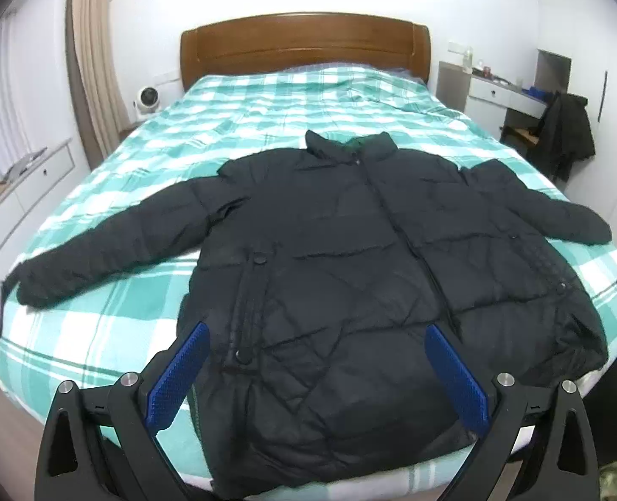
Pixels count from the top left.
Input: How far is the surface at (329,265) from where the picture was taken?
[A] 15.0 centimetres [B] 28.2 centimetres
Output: B
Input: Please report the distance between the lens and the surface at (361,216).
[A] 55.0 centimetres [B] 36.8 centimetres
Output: B
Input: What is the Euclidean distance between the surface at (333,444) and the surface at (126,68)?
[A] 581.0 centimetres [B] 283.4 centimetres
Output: B
